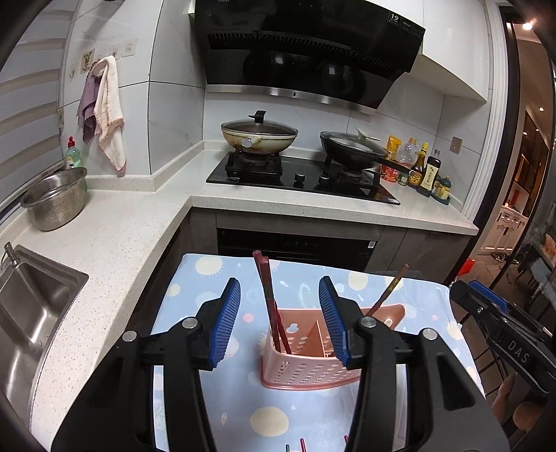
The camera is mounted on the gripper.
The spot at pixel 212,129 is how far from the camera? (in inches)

41.4 in

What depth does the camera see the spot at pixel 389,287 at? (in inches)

9.1 in

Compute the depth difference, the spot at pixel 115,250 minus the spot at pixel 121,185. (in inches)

-8.4 in

